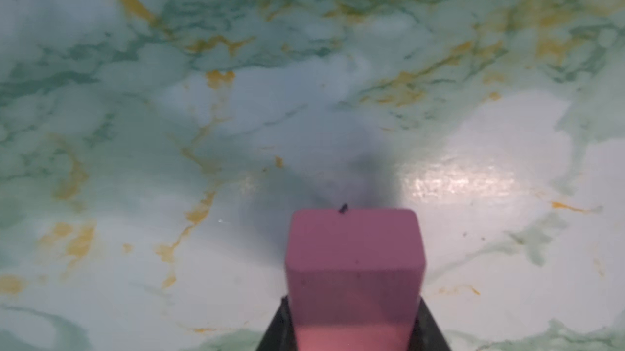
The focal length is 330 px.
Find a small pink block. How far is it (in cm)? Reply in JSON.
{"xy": [356, 262], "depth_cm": 6.6}
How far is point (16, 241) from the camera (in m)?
0.096
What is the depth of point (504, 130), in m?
0.088
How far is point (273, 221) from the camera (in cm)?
9.6
